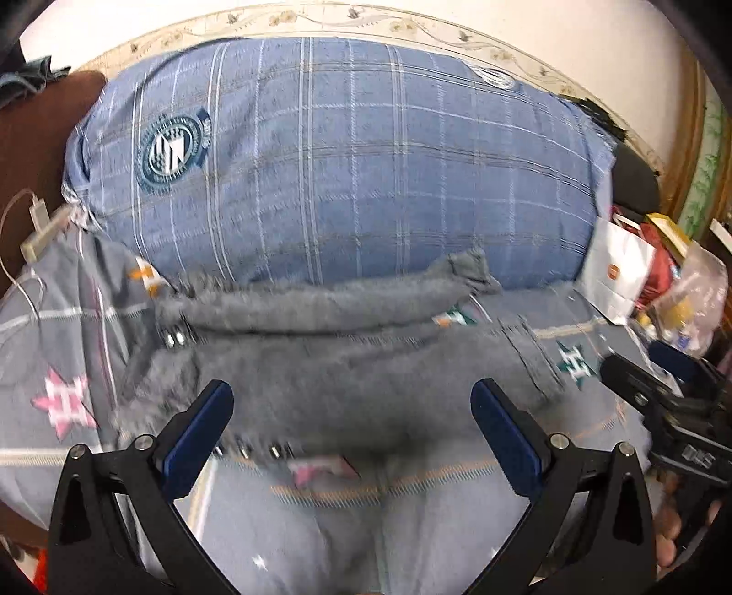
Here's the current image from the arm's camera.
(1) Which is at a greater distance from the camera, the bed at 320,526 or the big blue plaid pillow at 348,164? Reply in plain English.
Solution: I'd go with the big blue plaid pillow.
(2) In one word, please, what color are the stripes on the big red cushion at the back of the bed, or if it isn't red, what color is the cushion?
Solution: Blue
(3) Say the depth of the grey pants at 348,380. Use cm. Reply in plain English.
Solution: Roughly 32.7 cm.
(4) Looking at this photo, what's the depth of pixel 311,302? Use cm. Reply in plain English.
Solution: It's 38.1 cm away.
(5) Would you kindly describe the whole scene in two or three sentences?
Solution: A grey garment lies on a bed covered with a grey sheet decorated with stars and stripes. Behind it is a large blue plaid cushion, with bags and other items off to the right. Two black gripper fingers with blue pads reach in from the bottom, and part of a second black device and a hand are visible at the right edge.
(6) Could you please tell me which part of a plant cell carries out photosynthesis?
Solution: The chloroplast
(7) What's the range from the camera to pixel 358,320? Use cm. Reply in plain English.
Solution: That's 38.1 cm.
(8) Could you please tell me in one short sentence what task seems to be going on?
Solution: A gripper seems to be handling or folding a grey garment on a bed.
